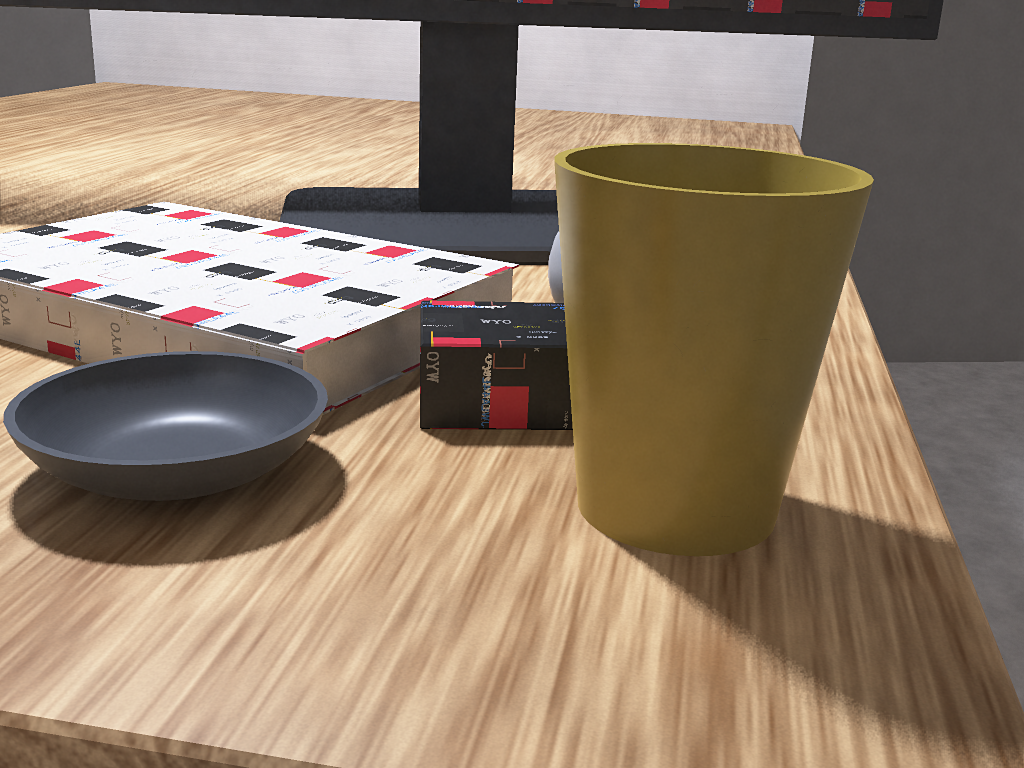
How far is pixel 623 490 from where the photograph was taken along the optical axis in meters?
0.295

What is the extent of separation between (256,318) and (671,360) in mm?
181

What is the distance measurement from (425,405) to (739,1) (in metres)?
0.386

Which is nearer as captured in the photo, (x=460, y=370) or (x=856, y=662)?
(x=856, y=662)

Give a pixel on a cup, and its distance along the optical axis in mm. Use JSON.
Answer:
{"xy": [697, 330], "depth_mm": 266}

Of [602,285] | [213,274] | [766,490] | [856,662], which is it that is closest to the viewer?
[856,662]

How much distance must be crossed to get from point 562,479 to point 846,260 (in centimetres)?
11.1

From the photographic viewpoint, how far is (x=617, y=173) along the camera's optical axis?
32.0 centimetres

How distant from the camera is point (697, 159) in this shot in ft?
1.067

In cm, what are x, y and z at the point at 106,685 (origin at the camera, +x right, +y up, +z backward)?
(-8.6, -6.4, -23.3)

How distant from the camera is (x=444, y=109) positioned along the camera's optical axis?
0.642m

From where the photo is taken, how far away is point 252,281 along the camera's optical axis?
44.0cm

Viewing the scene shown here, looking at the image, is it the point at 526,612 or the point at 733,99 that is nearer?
the point at 526,612

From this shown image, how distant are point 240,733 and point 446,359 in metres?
0.166

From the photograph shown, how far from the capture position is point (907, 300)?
2881 mm

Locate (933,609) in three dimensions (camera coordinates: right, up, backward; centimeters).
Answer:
(10.6, -5.7, -27.6)

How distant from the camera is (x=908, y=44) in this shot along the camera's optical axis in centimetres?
264.4

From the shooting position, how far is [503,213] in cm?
66.7
